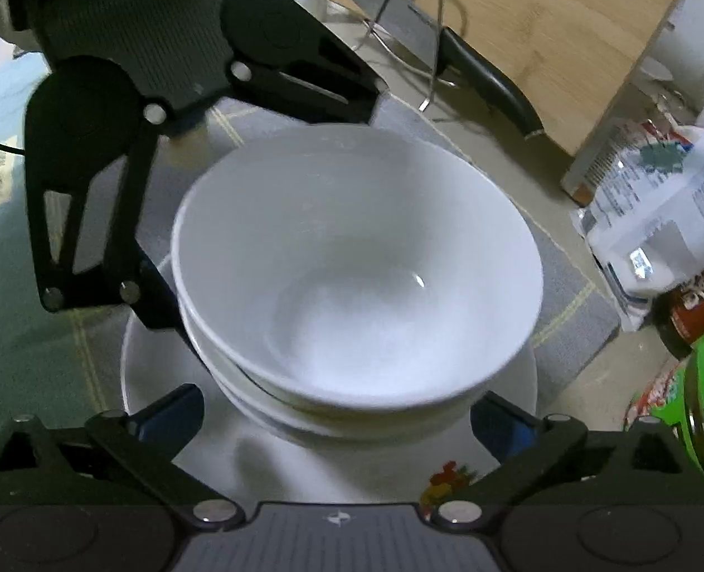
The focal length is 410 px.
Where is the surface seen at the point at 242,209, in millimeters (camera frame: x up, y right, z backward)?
(25, -36, -132)

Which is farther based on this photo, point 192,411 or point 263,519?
point 192,411

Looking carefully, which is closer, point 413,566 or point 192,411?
point 413,566

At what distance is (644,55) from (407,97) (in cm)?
23.4

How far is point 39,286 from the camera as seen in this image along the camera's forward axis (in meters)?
0.10

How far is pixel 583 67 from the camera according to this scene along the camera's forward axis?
0.815 ft

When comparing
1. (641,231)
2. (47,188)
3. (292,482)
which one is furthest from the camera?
(641,231)

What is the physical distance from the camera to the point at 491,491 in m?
0.06

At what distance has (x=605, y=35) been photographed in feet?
0.74

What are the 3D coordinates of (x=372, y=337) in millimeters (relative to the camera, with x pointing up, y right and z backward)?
(-17, 7, -138)

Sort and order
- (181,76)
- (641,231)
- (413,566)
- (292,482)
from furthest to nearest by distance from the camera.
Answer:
1. (641,231)
2. (292,482)
3. (181,76)
4. (413,566)

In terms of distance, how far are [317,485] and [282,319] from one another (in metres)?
0.08

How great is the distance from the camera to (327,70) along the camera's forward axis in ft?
0.53

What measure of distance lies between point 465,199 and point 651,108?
26.4 cm

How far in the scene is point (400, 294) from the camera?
5.83 inches

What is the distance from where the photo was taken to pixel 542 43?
0.27 meters

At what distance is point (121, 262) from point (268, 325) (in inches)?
2.12

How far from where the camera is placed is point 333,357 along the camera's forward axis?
0.435 feet

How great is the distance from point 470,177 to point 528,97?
0.22 metres

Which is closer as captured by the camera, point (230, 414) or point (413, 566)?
point (413, 566)

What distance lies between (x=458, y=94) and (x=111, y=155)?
15.10 inches

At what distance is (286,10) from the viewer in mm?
147

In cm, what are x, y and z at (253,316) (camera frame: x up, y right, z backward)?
(-1.0, -3.3, -13.6)
